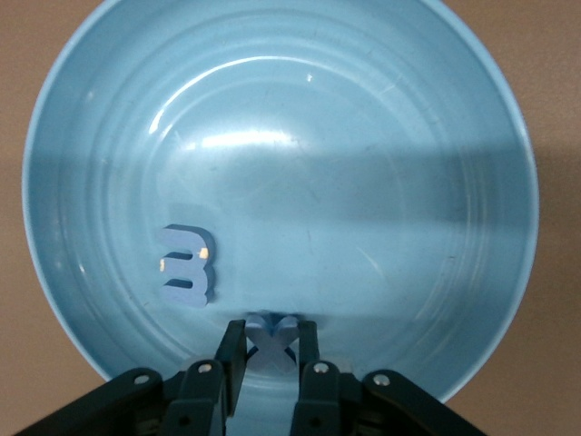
From the camera, how far is the pale blue x-shaped letter at [270, 337]? Answer in a sentence.
The camera is 15.4 cm from the pale blue x-shaped letter at [270, 337].
the depth at the spot at [51, 113]? Tell me briefly.
Somewhere near 13.8 cm.
distance from camera to the spot at [147, 358]? Tell me briefly.
16.8 cm, roughly.
Say the depth of the spot at [451, 146]. Tell me briefly.
Close to 13.6 cm.
The spot at [368, 305]: more than 40 cm from the lens or not? Answer yes or no.
no
What distance is the spot at [395, 351] from the camera at? Tell me briefly.
Close to 15.3 cm.
In three-dimensional space, how far apart are the spot at [430, 225] and the pale blue x-shaped letter at [270, 337]? Answer in a sentence.
That's roughly 8.4 cm.
Please tell me the depth of the spot at [430, 225] as seen from the camera. Answer in a sentence.
Its depth is about 14.6 cm.
